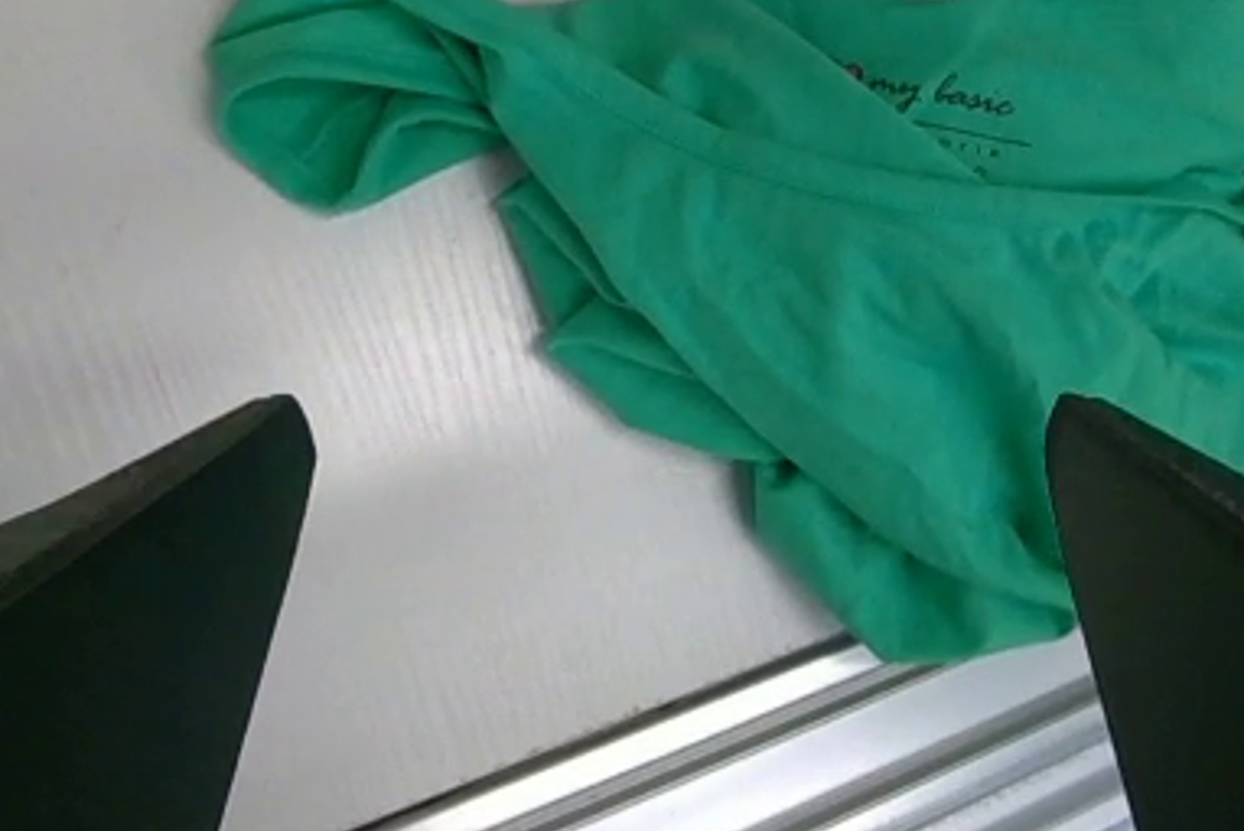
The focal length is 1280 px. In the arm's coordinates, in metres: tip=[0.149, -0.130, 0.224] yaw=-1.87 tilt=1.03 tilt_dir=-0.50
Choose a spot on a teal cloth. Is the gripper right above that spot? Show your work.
Teal cloth: pixel (952, 171)
Going straight down, the gripper lands at: (441, 415)
Gap right in the picture ~ 0.122 m
Gap up in the picture ~ 0.064 m
Picture right, in the arm's axes = (cos(yaw), sin(yaw)) = (cos(-1.87), sin(-1.87)) = (-0.295, -0.956)
Picture up, in the arm's axes = (-sin(yaw), cos(yaw)) = (0.956, -0.295)
Move = gap right * picture right + gap up * picture up = 0.122 * (-0.295, -0.956) + 0.064 * (0.956, -0.295) = (0.025, -0.136) m
New position = tip + move = (0.149, -0.130) + (0.025, -0.136) = (0.174, -0.266) m
Length of the move = sqrt(0.025**2 + (-0.136)**2) = 0.138 m
Lined up (within 0.02 m)? 0.138 >= 0.02, so no
